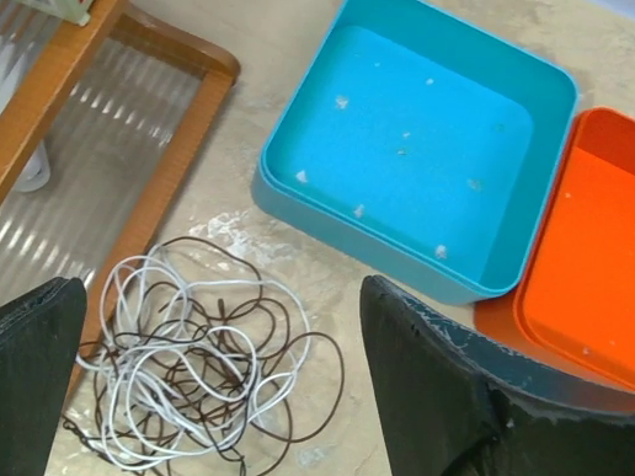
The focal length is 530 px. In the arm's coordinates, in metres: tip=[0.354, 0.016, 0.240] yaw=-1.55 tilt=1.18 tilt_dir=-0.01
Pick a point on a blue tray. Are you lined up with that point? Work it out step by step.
Blue tray: pixel (411, 154)
Where the gripper would land if lowered vertically: (202, 347)
Gap right in the picture ≈ 0.157 m
Gap up in the picture ≈ 0.148 m
Picture right, in the arm's axes = (cos(yaw), sin(yaw)) = (cos(-1.55), sin(-1.55)) = (0.021, -1.000)
Picture up, in the arm's axes = (-sin(yaw), cos(yaw)) = (1.000, 0.021)
Move = gap right × picture right + gap up × picture up = 0.157 × (0.021, -1.000) + 0.148 × (1.000, 0.021) = (0.151, -0.154) m
Target = tip + move = (0.354, 0.016) + (0.151, -0.154) = (0.505, -0.138) m
Length of the move = √(0.151² + (-0.154)²) = 0.216 m
Lined up (within 0.02 m)? 0.216 ≥ 0.02, so no
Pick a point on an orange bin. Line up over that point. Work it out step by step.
Orange bin: pixel (633, 308)
Where the gripper would land if lowered vertically: (202, 347)
Gap right in the picture ≈ 0.320 m
Gap up in the picture ≈ 0.032 m
Picture right, in the arm's axes = (cos(yaw), sin(yaw)) = (cos(-1.55), sin(-1.55)) = (0.021, -1.000)
Picture up, in the arm's axes = (-sin(yaw), cos(yaw)) = (1.000, 0.021)
Move = gap right × picture right + gap up × picture up = 0.320 × (0.021, -1.000) + 0.032 × (1.000, 0.021) = (0.039, -0.319) m
Target = tip + move = (0.354, 0.016) + (0.039, -0.319) = (0.393, -0.303) m
Length of the move = √(0.039² + (-0.319)²) = 0.321 m
Already lined up (within 0.02 m)? 0.321 ≥ 0.02, so no
